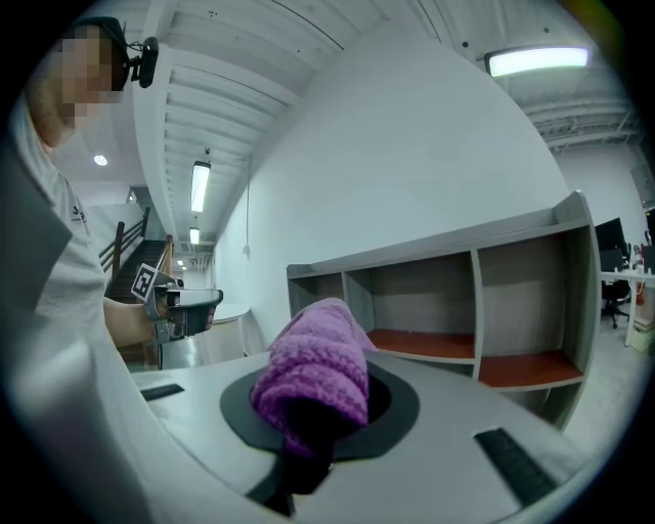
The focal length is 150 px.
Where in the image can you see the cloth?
(312, 375)

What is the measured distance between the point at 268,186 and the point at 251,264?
27.63 inches

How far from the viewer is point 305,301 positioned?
2.165 ft

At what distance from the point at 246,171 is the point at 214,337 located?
6.148 ft

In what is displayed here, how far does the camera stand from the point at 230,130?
1.17 metres

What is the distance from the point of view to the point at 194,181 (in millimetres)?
1348

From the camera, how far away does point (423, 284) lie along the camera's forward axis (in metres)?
0.37

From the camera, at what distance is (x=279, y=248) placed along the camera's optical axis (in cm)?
95.1

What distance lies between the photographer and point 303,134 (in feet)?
2.70

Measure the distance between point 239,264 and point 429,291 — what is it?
1774 mm

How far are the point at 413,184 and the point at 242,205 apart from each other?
1.85 metres

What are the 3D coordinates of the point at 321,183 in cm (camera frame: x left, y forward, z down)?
(2.6, 68.7, -36.2)

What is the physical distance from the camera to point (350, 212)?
570 millimetres

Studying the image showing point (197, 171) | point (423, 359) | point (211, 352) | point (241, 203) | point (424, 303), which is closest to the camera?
point (423, 359)

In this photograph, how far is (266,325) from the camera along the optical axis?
110.1 centimetres

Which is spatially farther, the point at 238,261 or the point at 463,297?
the point at 238,261

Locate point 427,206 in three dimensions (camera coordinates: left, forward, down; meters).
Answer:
(-0.281, 0.378, -0.151)

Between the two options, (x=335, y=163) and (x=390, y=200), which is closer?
(x=390, y=200)
